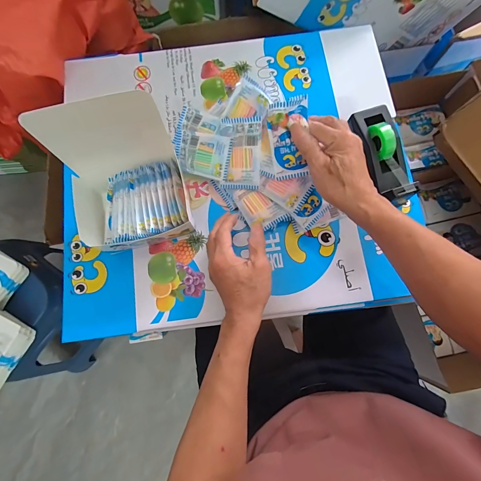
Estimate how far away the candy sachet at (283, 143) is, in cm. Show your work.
Edge pixels: (288, 98), (288, 179)
Actual size ≈ 10.9 cm
Size in the image = 179 - 98 = 81 px
Focal length ≈ 280 px
Depth = focal length · actual size / size in the image = 280 · 10.9 / 81 = 37.7 cm
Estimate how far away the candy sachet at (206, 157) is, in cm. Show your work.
Edge pixels: (173, 143), (231, 153)
Actual size ≈ 9.3 cm
Size in the image = √((231 - 173)² + (153 - 143)²) = 59 px
Depth = focal length · actual size / size in the image = 280 · 9.3 / 59 = 44.1 cm
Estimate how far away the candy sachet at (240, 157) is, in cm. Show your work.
Edge pixels: (242, 117), (239, 189)
Actual size ≈ 10.8 cm
Size in the image = √((242 - 239)² + (189 - 117)²) = 72 px
Depth = focal length · actual size / size in the image = 280 · 10.8 / 72 = 42.0 cm
